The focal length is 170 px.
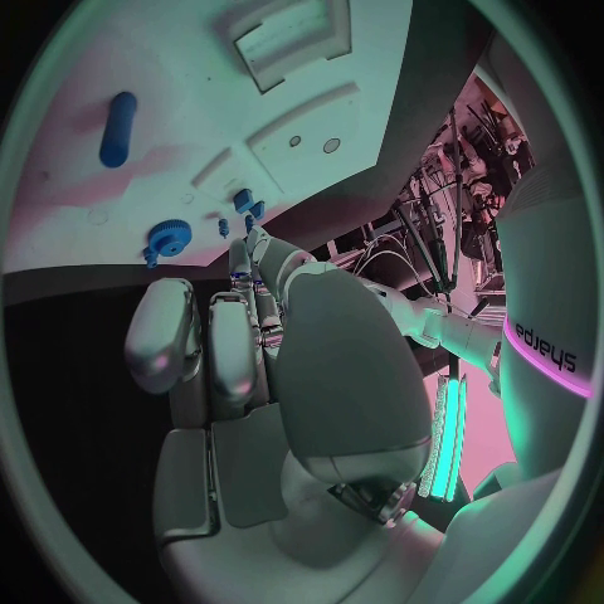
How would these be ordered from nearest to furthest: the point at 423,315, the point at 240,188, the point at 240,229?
the point at 240,188, the point at 240,229, the point at 423,315

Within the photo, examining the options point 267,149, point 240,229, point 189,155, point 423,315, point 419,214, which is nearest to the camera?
point 189,155

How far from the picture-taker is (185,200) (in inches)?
6.19

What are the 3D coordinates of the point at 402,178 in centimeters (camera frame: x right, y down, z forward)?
(25.6, -24.2, 32.6)

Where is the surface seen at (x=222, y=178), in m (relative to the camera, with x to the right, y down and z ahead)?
(-0.081, -0.106, 0.153)

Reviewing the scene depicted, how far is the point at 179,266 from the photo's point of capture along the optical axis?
0.30 meters

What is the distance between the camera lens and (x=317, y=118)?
12.7 cm

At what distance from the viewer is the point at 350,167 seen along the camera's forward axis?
0.768ft

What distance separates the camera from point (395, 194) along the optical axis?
1.392 feet

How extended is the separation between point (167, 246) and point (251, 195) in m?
0.12

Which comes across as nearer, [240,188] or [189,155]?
[189,155]

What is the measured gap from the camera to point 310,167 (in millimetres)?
199

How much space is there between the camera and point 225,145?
0.404ft

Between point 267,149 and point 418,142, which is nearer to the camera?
point 267,149

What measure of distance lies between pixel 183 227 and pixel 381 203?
52.0 cm

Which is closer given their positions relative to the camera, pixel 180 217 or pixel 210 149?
pixel 210 149

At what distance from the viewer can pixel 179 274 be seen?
33.4 centimetres

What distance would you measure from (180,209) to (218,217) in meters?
0.06

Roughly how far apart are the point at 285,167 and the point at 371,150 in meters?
0.14

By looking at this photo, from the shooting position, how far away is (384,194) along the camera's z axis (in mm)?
395

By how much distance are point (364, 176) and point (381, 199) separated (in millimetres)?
198

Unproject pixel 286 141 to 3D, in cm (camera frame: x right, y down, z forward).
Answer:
(-1.1, -13.0, 14.3)

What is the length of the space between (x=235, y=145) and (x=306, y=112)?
0.07 meters
